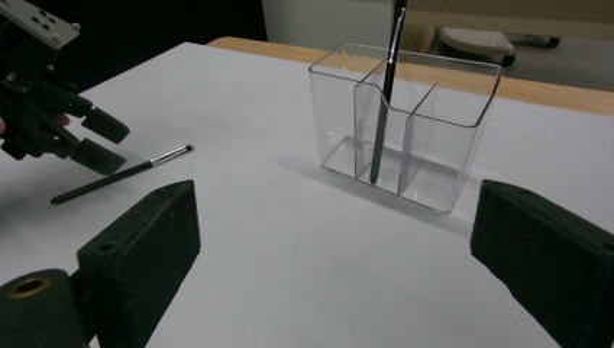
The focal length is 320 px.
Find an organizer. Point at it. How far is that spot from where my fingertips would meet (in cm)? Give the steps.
Where the fingertips would meet: at (331, 192), depth ≈ 11.2 cm
Organizer: at (443, 87), depth ≈ 24.7 cm
Ahead = object depth - fingertip depth = 24.7 - 11.2 = 13.5 cm
Right of the fingertips ≈ 9.9 cm
Down from the fingertips ≈ -7.4 cm
Total distance = √(ahead² + right² + down²) = √(13.5² + 9.9² + (-7.4)²) = 18.3 cm
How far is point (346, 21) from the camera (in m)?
1.490
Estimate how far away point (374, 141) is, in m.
0.246
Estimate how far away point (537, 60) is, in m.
1.597
